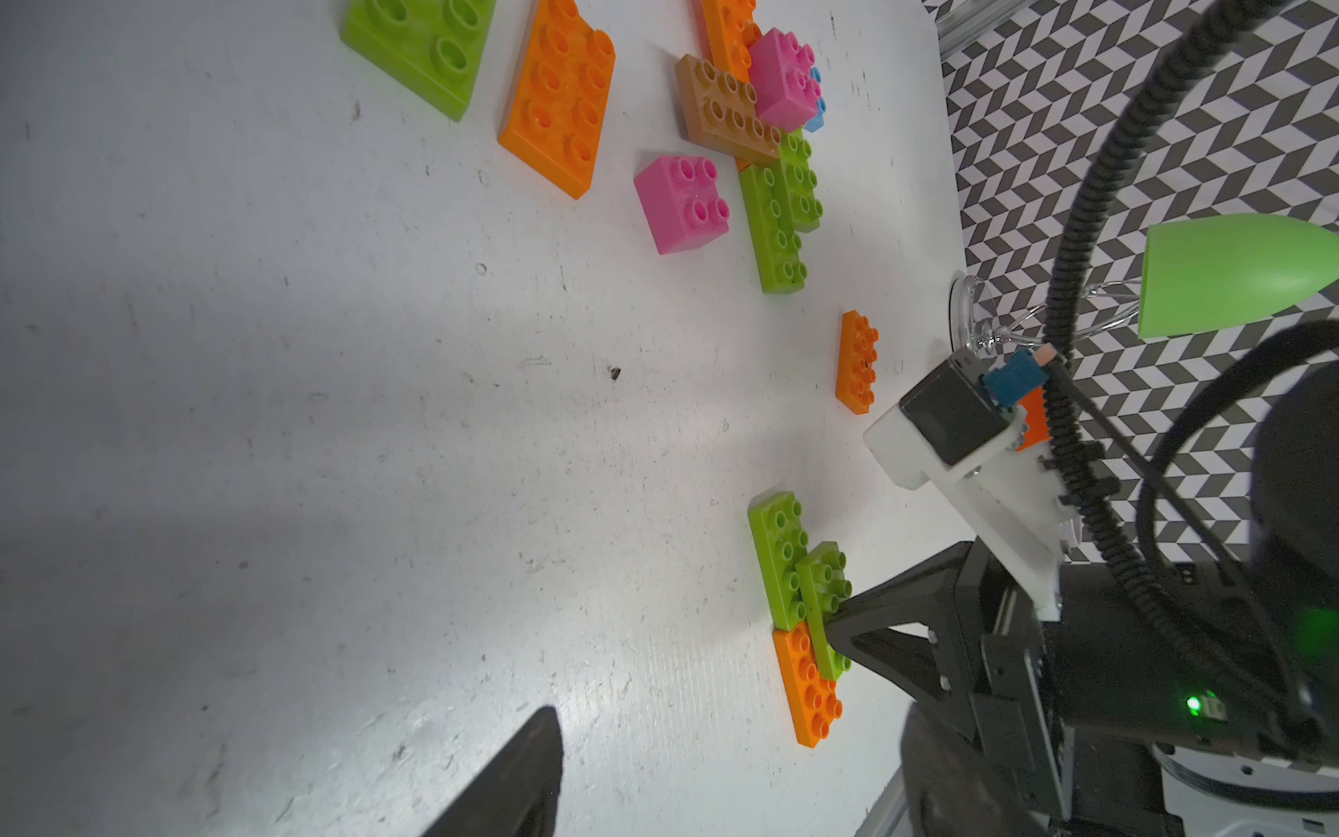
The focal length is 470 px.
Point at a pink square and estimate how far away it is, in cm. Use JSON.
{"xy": [685, 210], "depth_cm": 20.2}
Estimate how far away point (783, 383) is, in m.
0.28
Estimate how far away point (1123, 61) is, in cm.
54.5
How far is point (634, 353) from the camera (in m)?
0.20
